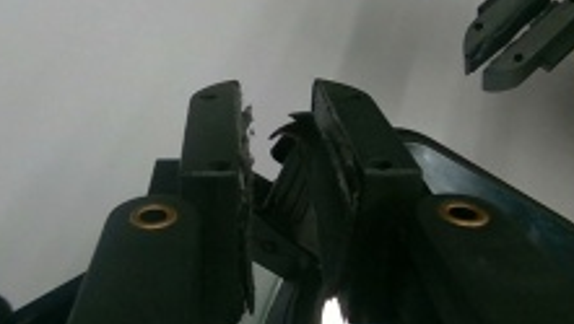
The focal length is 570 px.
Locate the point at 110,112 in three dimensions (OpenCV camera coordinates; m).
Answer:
(-0.069, -0.019, 0.214)

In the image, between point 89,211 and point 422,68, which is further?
point 422,68

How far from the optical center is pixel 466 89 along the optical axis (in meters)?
0.306

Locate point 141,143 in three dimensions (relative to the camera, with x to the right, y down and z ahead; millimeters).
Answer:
(-56, -7, 212)

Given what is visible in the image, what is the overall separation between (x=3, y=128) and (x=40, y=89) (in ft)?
0.073

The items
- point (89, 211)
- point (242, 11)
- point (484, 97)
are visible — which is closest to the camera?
point (89, 211)

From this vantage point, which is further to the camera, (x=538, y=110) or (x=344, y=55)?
(x=538, y=110)

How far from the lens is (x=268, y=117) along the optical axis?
0.801ft

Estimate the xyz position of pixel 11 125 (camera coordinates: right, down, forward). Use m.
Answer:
(-0.099, -0.013, 0.194)

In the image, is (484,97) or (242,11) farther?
(484,97)

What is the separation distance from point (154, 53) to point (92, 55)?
0.027 m

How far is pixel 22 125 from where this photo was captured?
19.6 centimetres

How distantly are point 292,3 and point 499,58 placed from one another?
118 mm

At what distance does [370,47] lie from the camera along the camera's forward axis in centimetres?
29.5

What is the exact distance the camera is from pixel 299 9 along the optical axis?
291 mm

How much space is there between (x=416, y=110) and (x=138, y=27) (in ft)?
0.457

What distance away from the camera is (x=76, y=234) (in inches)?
7.23

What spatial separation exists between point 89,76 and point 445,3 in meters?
0.221

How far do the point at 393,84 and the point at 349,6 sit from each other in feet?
0.175

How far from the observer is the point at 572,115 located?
0.329 metres

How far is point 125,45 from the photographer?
0.234 metres

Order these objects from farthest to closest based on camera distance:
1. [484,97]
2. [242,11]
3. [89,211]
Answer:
[484,97], [242,11], [89,211]

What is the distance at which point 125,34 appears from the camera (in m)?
0.237
